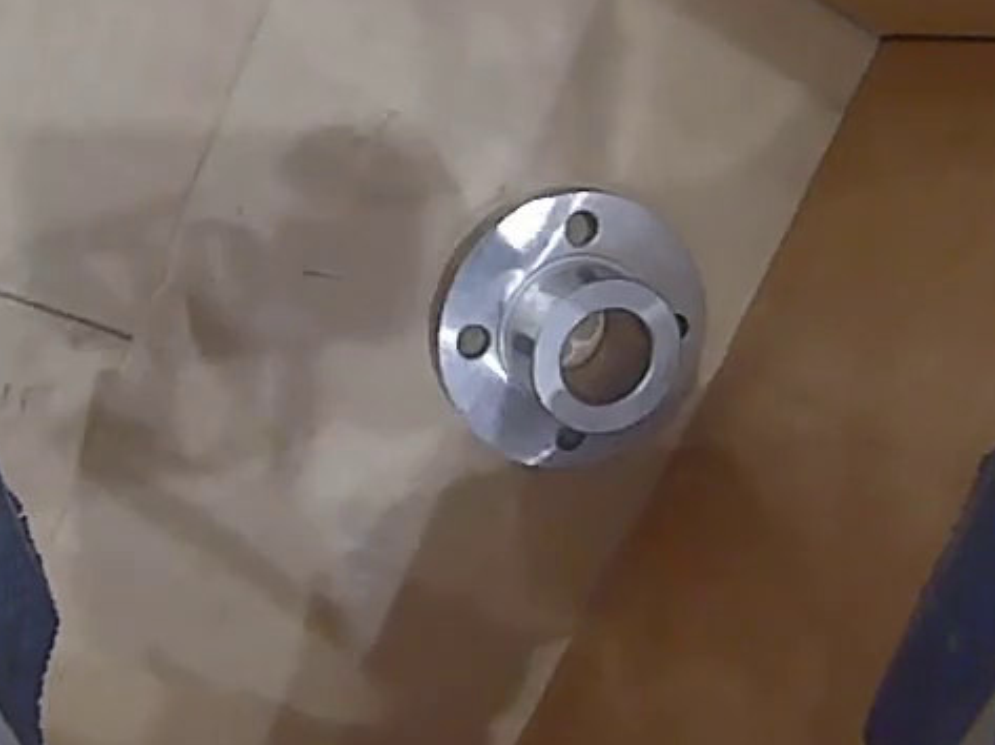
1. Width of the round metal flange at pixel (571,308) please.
About 6 centimeters, judging by the image.
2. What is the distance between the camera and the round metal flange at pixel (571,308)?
I'd estimate 19 centimeters.
